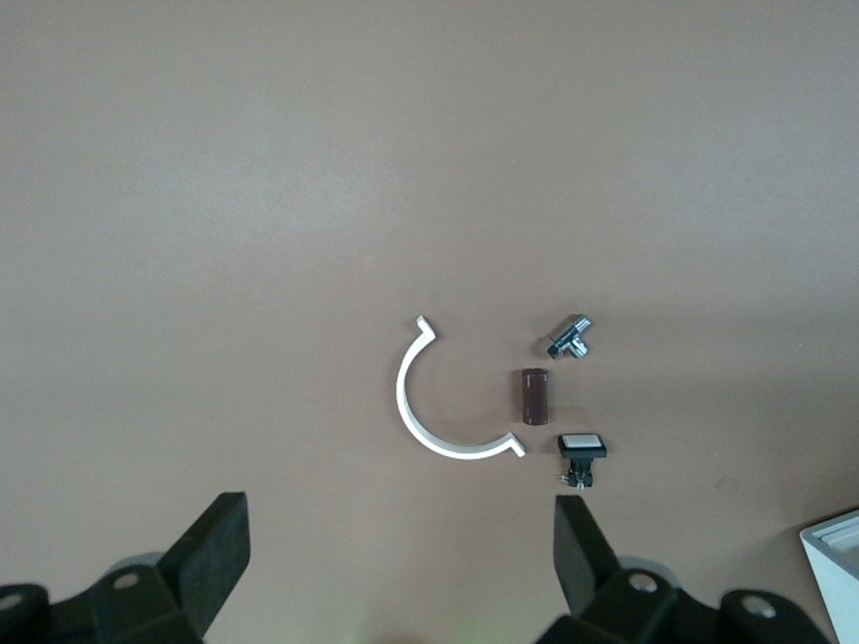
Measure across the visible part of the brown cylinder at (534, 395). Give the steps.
True span: about 6.5 cm
Endpoints: (534, 368), (534, 424)
Span in the image = 424 - 368 = 56 px
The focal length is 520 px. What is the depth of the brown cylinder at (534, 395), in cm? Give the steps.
Depth = focal length * true span / span in the image = 520 * 6.5 / 56 = 60.4 cm
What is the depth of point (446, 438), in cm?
62.9
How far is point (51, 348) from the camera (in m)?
0.633
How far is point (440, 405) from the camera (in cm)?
62.2
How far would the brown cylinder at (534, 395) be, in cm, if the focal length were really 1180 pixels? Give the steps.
Depth = focal length * true span / span in the image = 1180 * 6.5 / 56 = 137.0 cm
